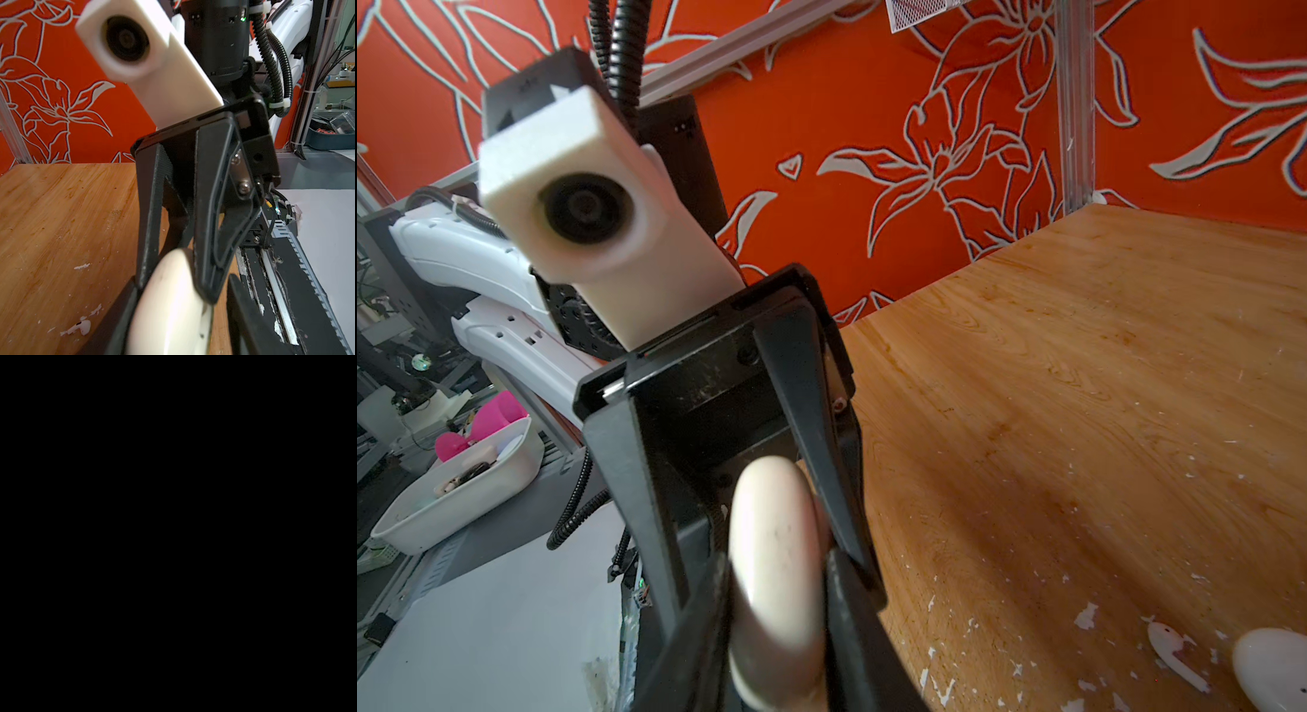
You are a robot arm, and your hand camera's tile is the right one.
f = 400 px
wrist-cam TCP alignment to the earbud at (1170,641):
Right by 24 cm; down by 17 cm
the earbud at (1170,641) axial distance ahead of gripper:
8 cm
